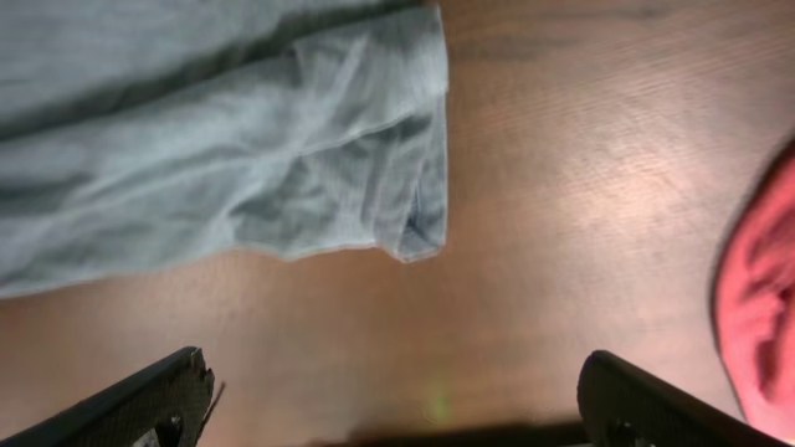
### The red shirt at (759, 309): left or right of the hand?
Right.

### Robot, how far forward along the gripper's pointing direction is the red shirt at (759, 309) from your fingertips? Give it in inches.
5.1 in.

